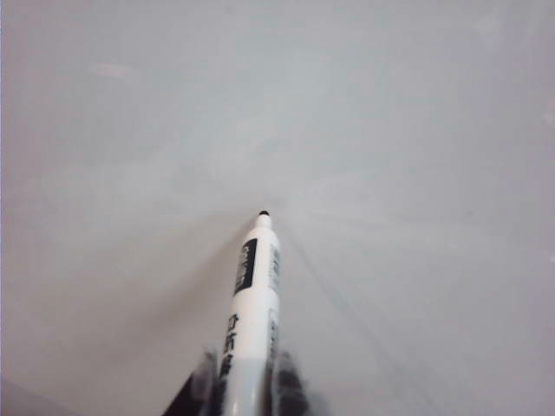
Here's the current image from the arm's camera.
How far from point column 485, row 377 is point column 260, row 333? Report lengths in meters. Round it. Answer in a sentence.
The actual distance between point column 260, row 333 and point column 485, row 377 is close to 0.14m.

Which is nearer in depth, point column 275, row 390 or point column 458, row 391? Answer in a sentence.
Weighing point column 275, row 390 against point column 458, row 391 for camera distance, the nearer is point column 275, row 390.

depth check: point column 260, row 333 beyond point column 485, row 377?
No.

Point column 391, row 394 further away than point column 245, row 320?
Yes.

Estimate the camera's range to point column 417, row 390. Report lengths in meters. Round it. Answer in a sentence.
Looking through the camera, point column 417, row 390 is about 0.19m away.

